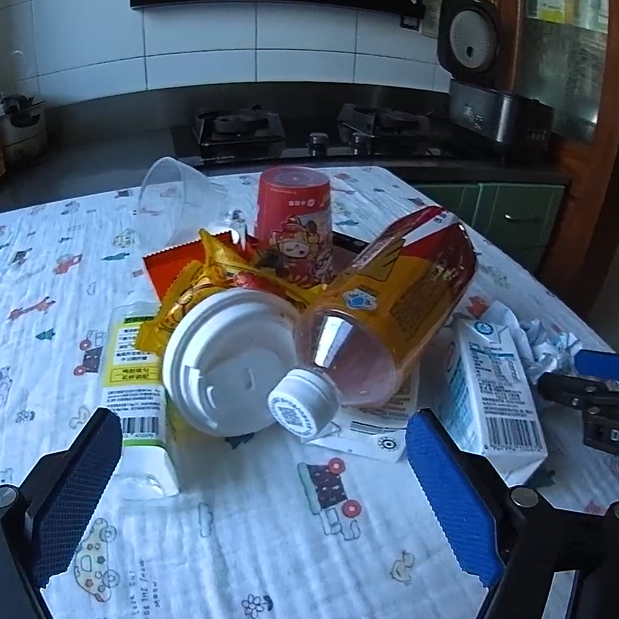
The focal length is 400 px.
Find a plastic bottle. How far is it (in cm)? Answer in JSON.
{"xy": [357, 341], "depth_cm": 18.4}
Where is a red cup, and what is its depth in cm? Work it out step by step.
Position in the image: (295, 230)
Endpoints: (256, 226), (331, 226)
Size in pixels = 331 - 256 = 75 px
Actual size ≈ 5.9 cm
Distance from the camera = focal length × actual size / size in pixels = 400 × 5.9 / 75 = 31.5 cm
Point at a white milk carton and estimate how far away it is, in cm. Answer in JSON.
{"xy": [483, 406], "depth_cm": 18.1}
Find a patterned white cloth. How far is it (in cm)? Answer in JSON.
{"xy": [226, 579], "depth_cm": 17.1}
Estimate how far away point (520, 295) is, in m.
0.373
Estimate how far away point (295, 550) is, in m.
0.185
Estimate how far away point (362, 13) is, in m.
1.002
